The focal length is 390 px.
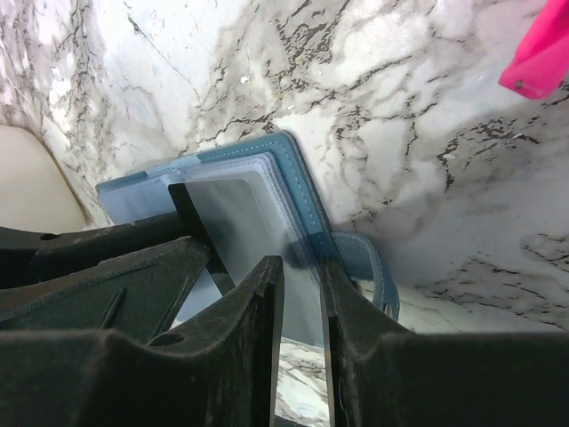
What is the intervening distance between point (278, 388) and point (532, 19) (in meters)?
0.26

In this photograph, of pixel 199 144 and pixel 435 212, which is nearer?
pixel 435 212

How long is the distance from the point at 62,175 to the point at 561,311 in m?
0.34

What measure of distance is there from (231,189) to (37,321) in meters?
0.09

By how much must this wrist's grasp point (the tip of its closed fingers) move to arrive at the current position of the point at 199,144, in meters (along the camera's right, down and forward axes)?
(-0.043, -0.050, 0.022)

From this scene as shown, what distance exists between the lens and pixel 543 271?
9.7 centimetres

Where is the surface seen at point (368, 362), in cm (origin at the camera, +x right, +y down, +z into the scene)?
(0.9, 1.6, 4.2)

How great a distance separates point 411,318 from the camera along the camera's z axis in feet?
0.46

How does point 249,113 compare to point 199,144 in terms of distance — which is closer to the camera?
point 249,113

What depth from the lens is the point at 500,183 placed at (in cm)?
9.2

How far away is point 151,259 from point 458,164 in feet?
0.40

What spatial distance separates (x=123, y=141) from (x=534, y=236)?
202 mm

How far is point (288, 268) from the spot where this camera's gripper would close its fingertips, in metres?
0.01

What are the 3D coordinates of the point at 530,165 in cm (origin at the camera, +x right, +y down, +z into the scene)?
(5.7, -1.1, 8.5)

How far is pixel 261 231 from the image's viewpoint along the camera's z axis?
0.16 m

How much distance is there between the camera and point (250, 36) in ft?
0.40

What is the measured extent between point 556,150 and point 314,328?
127mm

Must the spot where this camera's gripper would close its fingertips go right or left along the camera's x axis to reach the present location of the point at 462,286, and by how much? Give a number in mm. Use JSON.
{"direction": "right", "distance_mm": 50}

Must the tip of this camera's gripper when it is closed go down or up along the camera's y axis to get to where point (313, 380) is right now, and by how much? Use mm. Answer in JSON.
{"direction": "down", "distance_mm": 78}

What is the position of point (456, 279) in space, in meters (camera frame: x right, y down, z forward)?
(0.054, 0.021, 0.117)

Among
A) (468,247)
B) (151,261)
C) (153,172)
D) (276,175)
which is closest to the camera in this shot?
(468,247)

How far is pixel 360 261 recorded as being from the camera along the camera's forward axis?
0.14m

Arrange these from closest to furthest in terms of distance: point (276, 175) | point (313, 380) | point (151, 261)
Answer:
point (276, 175), point (151, 261), point (313, 380)

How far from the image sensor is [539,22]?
2.11 inches

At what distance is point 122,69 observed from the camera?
180mm

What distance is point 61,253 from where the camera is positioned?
185 mm
